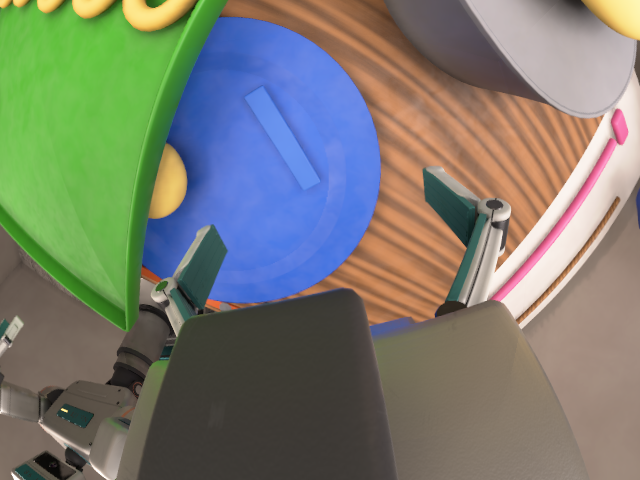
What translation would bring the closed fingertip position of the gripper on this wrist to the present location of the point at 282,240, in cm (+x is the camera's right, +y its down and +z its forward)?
(-6.8, 2.0, 30.9)

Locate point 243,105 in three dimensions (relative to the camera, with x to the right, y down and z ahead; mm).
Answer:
(-114, -201, 347)

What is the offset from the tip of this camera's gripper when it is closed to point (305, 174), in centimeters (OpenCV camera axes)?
(-2.2, -8.4, 23.4)

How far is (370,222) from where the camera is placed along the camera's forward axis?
473mm

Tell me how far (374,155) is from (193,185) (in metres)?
0.306

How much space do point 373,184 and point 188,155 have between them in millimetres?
309

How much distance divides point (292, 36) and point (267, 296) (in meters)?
0.480

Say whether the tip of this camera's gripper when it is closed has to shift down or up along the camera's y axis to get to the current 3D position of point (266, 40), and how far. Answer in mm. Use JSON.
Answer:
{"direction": "up", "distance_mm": 256}

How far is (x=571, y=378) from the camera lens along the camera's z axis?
25.08 inches

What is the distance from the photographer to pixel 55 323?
1.352m

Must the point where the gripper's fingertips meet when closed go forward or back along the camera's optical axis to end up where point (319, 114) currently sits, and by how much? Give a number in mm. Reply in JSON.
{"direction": "forward", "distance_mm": 185}

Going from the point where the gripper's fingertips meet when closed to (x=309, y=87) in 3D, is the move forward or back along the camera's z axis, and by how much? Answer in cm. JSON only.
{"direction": "forward", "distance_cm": 15.9}

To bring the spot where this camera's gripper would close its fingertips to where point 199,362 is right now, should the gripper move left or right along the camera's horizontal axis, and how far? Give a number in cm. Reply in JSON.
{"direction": "left", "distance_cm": 1.6}

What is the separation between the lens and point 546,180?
0.426m

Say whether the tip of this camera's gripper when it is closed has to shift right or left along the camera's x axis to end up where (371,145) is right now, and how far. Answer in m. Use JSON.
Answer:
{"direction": "right", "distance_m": 0.079}

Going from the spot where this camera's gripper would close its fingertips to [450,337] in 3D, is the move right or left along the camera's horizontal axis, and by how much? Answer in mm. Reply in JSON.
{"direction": "right", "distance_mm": 27}

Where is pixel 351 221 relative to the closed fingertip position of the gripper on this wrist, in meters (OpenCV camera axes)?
(0.055, -0.012, 0.280)

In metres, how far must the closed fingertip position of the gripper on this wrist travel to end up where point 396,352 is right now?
0.132

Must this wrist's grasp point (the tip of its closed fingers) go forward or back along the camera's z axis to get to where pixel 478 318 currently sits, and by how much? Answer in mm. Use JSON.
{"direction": "back", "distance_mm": 125}

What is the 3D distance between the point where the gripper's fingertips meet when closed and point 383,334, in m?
0.127
